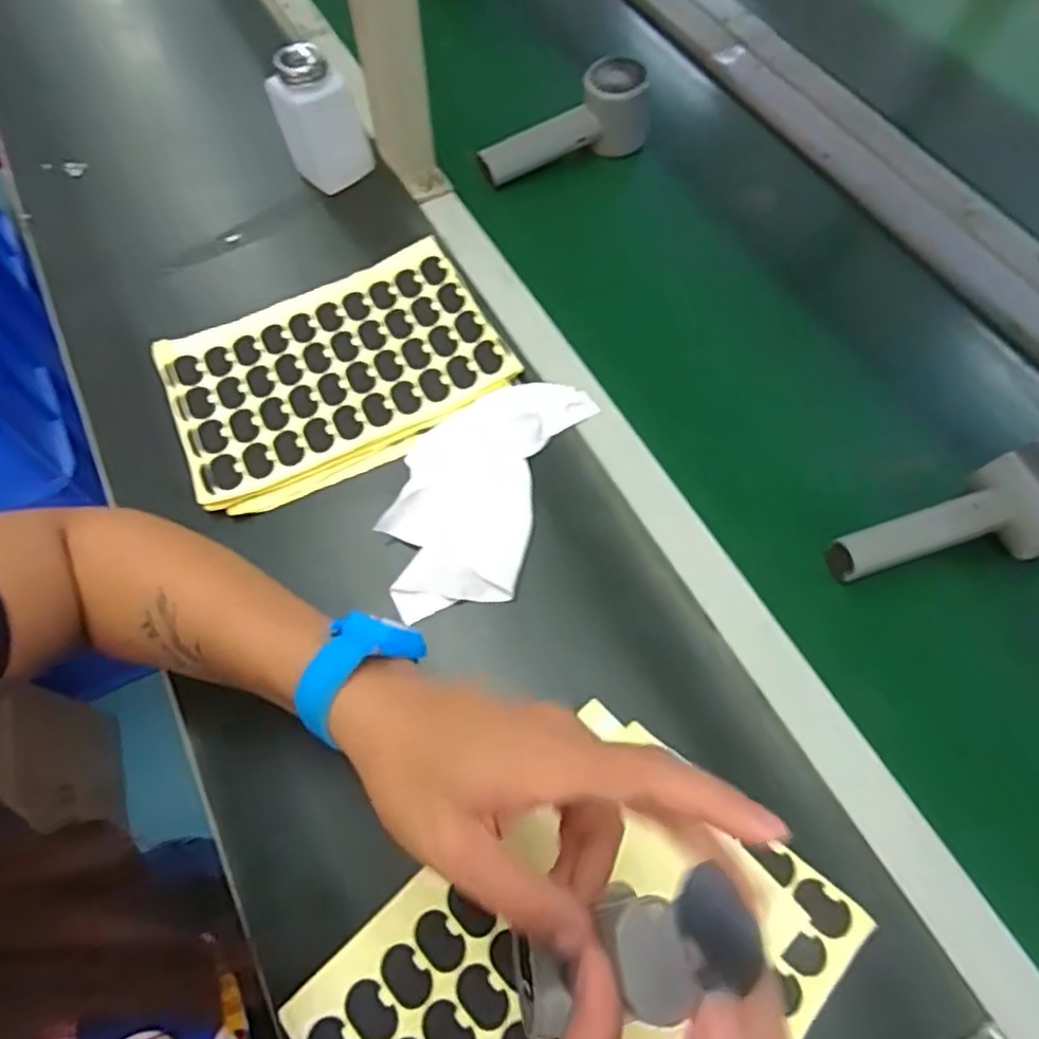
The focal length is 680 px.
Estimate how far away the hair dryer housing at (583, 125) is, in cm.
57.7
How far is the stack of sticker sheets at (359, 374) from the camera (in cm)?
48.9
